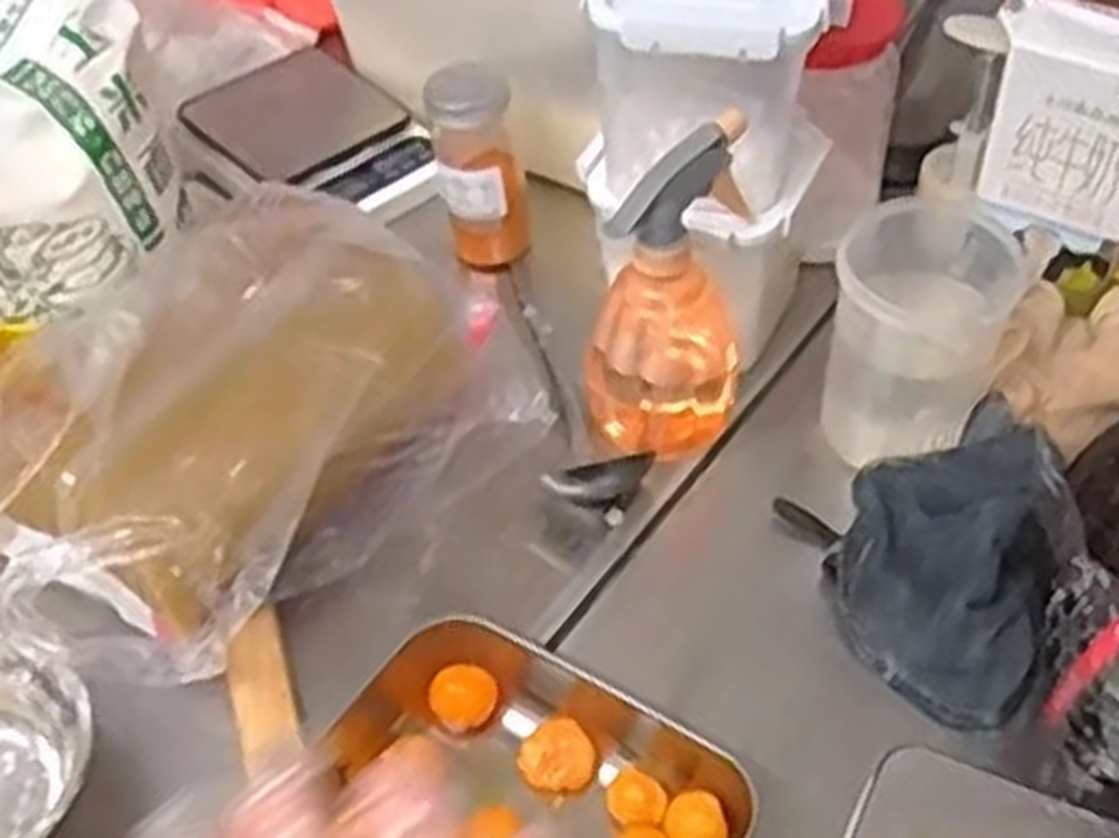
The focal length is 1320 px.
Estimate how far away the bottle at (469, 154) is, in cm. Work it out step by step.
Edge pixels: (460, 63), (496, 273)
Actual size ~ 13.4 cm
Apparent size = sqrt((496 - 460)**2 + (273 - 63)**2) = 213 px
Distance from the camera = focal length * actual size / apparent size = 1320 * 13.4 / 213 = 83.0 cm
